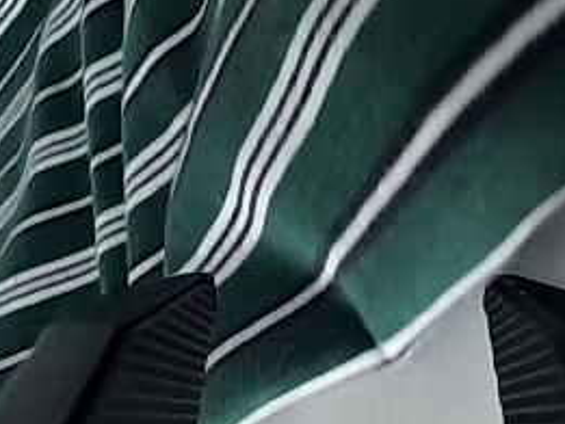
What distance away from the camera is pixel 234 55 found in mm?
124

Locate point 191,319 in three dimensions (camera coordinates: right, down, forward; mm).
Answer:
(-12, 15, 90)

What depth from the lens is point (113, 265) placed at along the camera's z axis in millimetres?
185

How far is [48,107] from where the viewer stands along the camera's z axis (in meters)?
0.237

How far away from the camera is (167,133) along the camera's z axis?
166 mm

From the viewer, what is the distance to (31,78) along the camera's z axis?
0.852ft

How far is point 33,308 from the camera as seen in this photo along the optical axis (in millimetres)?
217

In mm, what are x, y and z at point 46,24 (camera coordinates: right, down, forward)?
(-83, -66, 255)

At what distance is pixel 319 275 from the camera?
110 mm

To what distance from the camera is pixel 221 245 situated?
0.416ft

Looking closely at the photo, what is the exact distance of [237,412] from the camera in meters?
0.131
